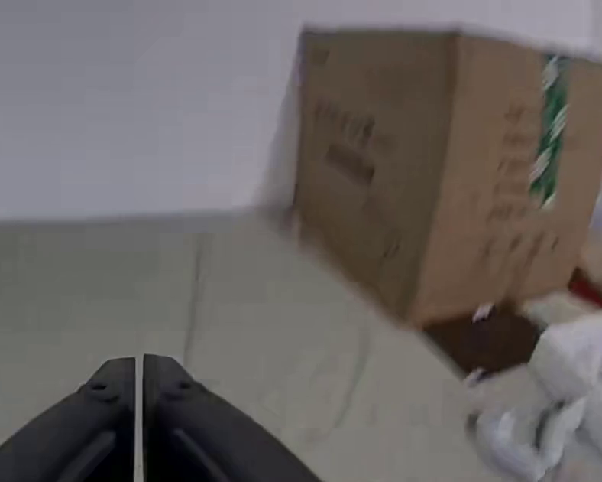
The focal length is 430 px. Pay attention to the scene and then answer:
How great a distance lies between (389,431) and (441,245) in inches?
12.52

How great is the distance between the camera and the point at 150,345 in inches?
25.46

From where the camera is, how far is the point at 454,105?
25.10 inches

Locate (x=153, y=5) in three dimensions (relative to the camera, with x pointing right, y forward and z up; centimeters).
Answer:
(-32.7, 91.2, 57.7)

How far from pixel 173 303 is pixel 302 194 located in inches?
22.53

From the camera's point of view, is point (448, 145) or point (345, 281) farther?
point (345, 281)

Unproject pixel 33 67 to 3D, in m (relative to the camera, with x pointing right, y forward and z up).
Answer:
(-0.628, 0.849, 0.425)

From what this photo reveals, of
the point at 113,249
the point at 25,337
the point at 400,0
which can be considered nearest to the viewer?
the point at 25,337

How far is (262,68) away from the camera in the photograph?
109.6cm

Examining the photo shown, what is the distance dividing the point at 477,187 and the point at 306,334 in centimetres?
37.3

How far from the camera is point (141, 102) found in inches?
39.49

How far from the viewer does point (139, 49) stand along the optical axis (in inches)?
37.15

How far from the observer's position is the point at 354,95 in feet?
2.974

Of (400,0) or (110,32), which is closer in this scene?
(110,32)

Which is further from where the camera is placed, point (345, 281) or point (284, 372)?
point (345, 281)

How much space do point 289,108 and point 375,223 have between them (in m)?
0.475

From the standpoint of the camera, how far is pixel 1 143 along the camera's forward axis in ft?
2.911

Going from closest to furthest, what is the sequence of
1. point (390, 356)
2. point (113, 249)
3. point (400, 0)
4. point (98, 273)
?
point (390, 356)
point (98, 273)
point (113, 249)
point (400, 0)

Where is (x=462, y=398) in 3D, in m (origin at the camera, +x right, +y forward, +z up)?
(0.262, 0.636, -0.237)

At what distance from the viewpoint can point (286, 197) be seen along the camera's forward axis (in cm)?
128.9

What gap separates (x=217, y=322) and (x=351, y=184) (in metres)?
0.430

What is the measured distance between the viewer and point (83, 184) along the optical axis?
1.023 metres

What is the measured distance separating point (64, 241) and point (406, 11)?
3.802ft
